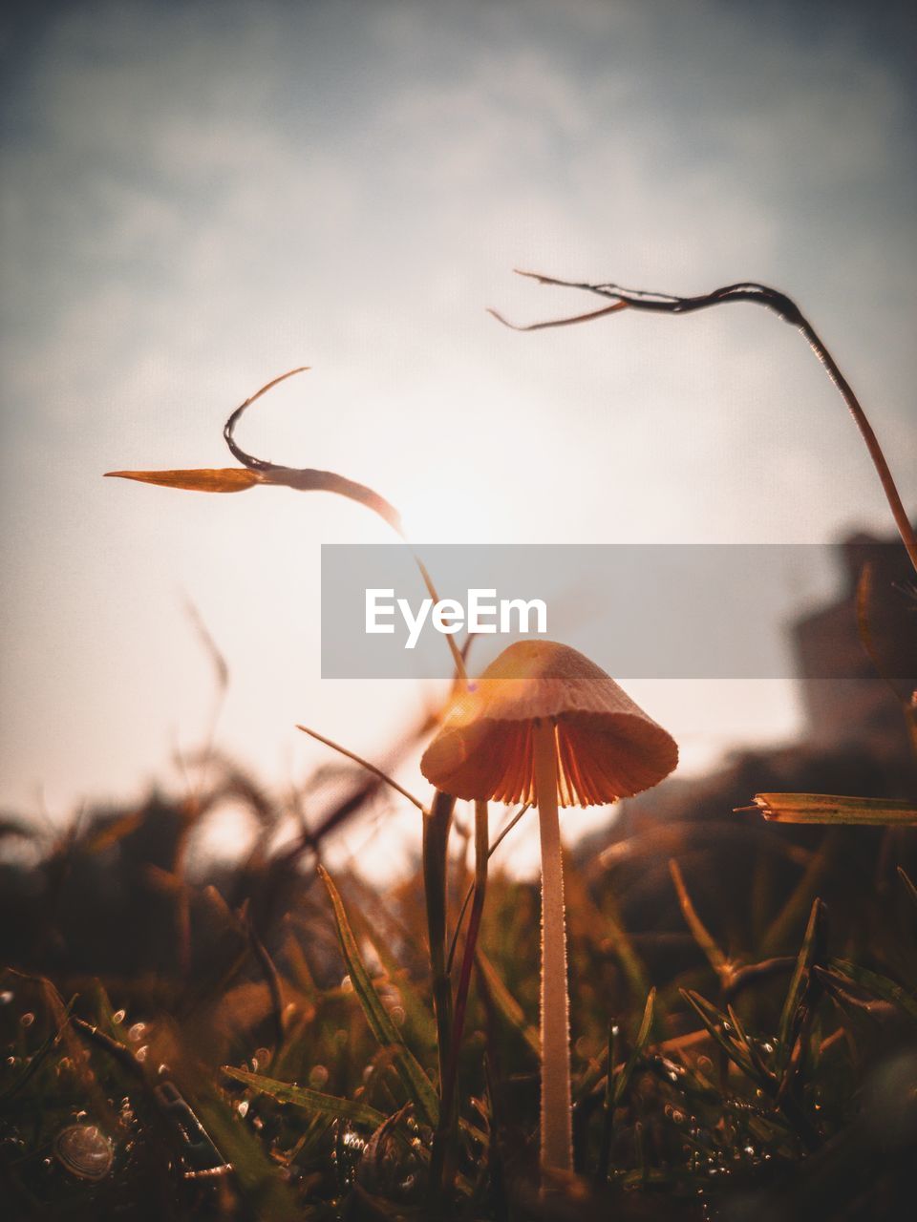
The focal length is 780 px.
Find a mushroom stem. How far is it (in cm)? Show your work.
Location: (554, 963)
Endpoints: (546, 718), (558, 1169)
Apparent size = sqrt((558 - 546)^2 + (1169 - 718)^2) = 451 px
True size ≈ 4.0 cm
Distance = focal length * true size / apparent size = 780 * 4.0 / 451 = 6.9 cm
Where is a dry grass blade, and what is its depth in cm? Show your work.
Location: (196, 478)
Endpoints: (105, 474), (263, 480)
Apparent size = sqrt((263 - 105)^2 + (480 - 474)^2) = 158 px
True size ≈ 1.5 cm
Distance = focal length * true size / apparent size = 780 * 1.5 / 158 = 7.4 cm
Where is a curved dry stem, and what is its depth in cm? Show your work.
Location: (330, 485)
Endpoints: (240, 405), (467, 676)
Apparent size = sqrt((467 - 240)^2 + (676 - 405)^2) = 354 px
True size ≈ 3.3 cm
Distance = focal length * true size / apparent size = 780 * 3.3 / 354 = 7.3 cm
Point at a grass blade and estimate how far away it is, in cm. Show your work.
Location: (382, 1015)
Endpoints: (318, 868), (433, 1127)
Apparent size = sqrt((433 - 318)^2 + (1127 - 868)^2) = 283 px
True size ≈ 2.7 cm
Distance = focal length * true size / apparent size = 780 * 2.7 / 283 = 7.4 cm
